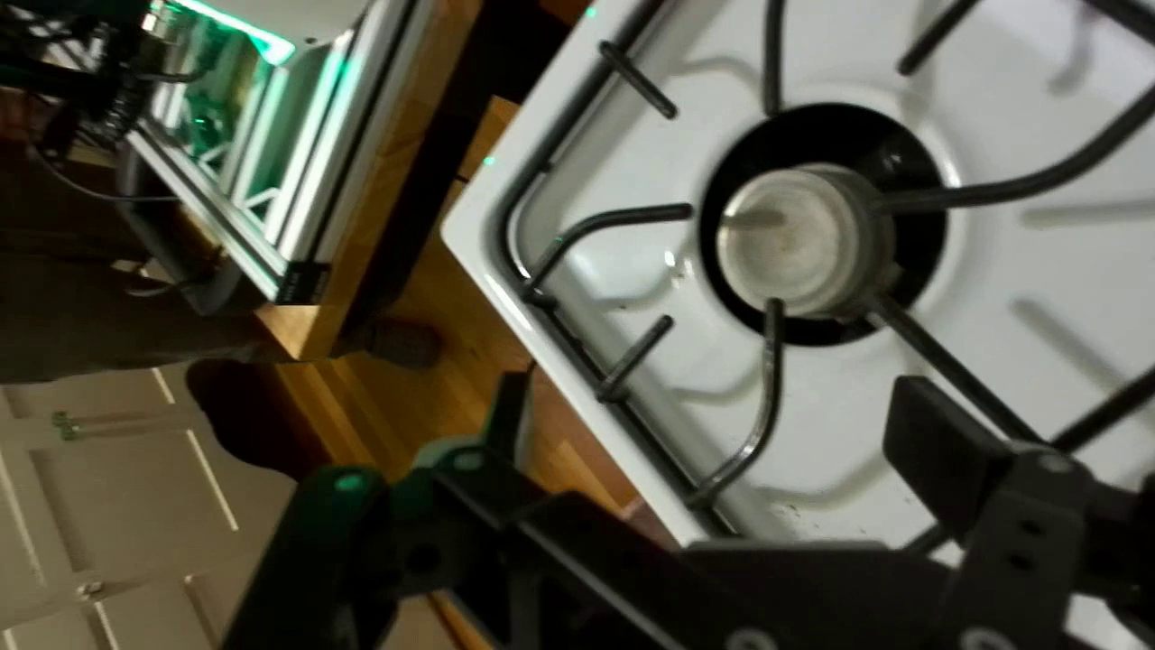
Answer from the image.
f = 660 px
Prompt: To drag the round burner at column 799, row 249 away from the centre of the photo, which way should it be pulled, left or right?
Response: right

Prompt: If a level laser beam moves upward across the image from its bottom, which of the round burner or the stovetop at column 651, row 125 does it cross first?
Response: the round burner

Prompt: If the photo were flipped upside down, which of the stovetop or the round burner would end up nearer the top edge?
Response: the round burner

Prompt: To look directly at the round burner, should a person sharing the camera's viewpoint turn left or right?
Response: right

